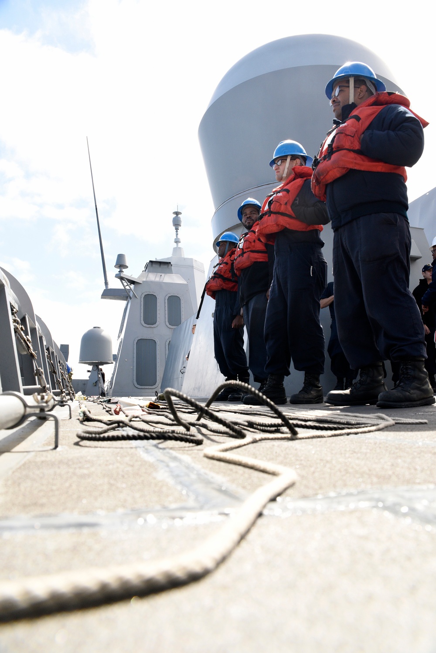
Looking at the navy blue coverall @ 377,246 and the sailor @ 294,277, the one further back is the sailor.
Of the black combat boot @ 361,389 and the sailor @ 294,277, the bigger one in real life is the sailor.
